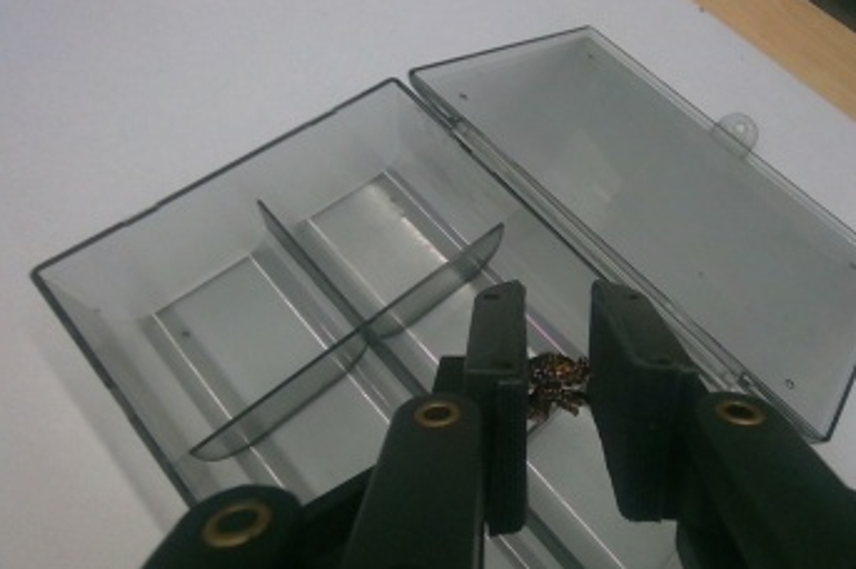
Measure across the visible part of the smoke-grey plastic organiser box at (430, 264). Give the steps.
Physical size ≈ 28.7 cm
Endpoints: (52, 308), (833, 218)
Size in pixels = √((833 − 52)² + (308 − 218)²) = 786 px
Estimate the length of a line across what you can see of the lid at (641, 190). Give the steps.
Physical size ≈ 21.5 cm
Endpoints: (476, 55), (854, 365)
Size in pixels = √((854 − 476)² + (365 − 55)²) = 489 px
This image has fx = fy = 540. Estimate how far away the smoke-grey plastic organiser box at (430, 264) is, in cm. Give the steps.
Depth = focal length × physical size ÷ size in pixels = 540 × 28.7 ÷ 786 = 19.7 cm
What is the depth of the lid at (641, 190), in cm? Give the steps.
Depth = focal length × physical size ÷ size in pixels = 540 × 21.5 ÷ 489 = 23.7 cm
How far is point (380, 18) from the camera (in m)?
0.27
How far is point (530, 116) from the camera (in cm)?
25.1
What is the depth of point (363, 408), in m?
0.18
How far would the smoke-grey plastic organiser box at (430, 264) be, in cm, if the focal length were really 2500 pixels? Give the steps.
Depth = focal length × physical size ÷ size in pixels = 2500 × 28.7 ÷ 786 = 91.3 cm
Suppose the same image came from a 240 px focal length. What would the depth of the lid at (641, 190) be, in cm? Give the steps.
Depth = focal length × physical size ÷ size in pixels = 240 × 21.5 ÷ 489 = 10.6 cm
